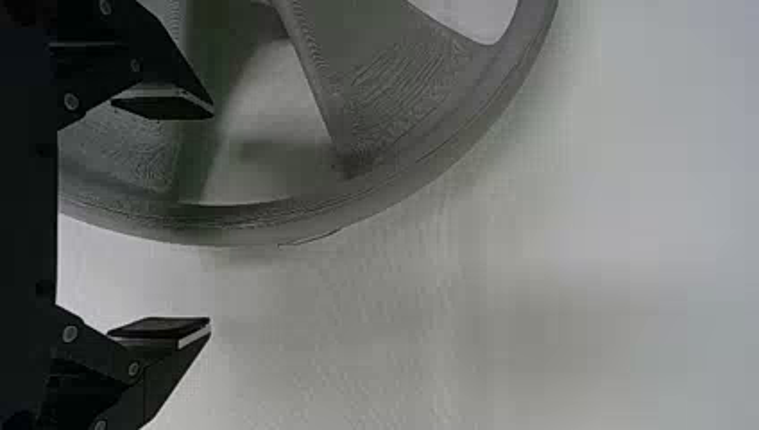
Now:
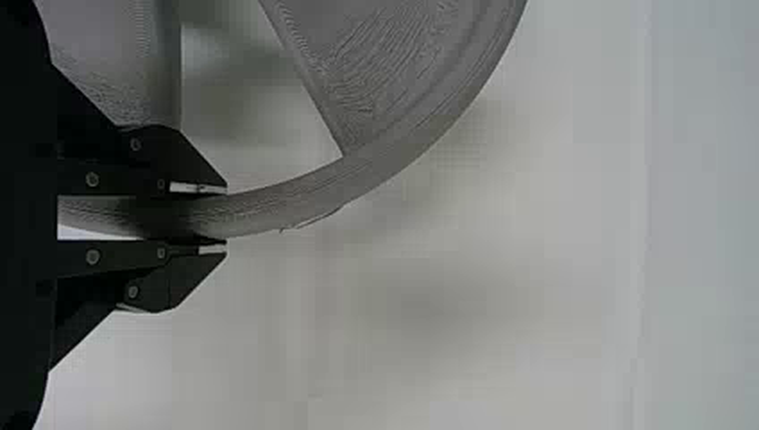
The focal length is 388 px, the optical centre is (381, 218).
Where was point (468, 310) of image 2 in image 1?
[672, 329]
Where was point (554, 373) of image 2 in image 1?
out of view
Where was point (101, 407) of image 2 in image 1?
out of view
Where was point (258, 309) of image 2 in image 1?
[389, 334]
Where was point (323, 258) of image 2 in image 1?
[465, 265]
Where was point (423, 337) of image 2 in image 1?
[611, 369]
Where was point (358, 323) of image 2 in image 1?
[519, 350]
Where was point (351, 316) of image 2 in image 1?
[509, 341]
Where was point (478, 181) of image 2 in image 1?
[664, 148]
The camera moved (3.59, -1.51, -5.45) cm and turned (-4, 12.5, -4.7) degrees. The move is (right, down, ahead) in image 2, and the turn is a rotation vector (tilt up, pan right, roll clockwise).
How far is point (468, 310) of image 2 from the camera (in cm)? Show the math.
Same point in image 1: (672, 329)
Lens distortion: small
Without the rotation = (672, 329) rotated by (4, -12.5, 4.7) degrees = (546, 306)
Shift in x = 546 - 468 = 78 px
Pixels from centre = 546 - 381 = 165 px
Depth = (focal length × move right - pixels from centre × move ahead) / shift = (388 × 3.59 - 165 × (-5.45)) / 78 = (1392.92 - (-899.25)) / 78 = 2292.17 / 78 = 29.4 cm
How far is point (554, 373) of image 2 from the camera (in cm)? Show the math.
Same point in image 1: out of view, so can't triangulate
Depth ≈ 30.8 cm
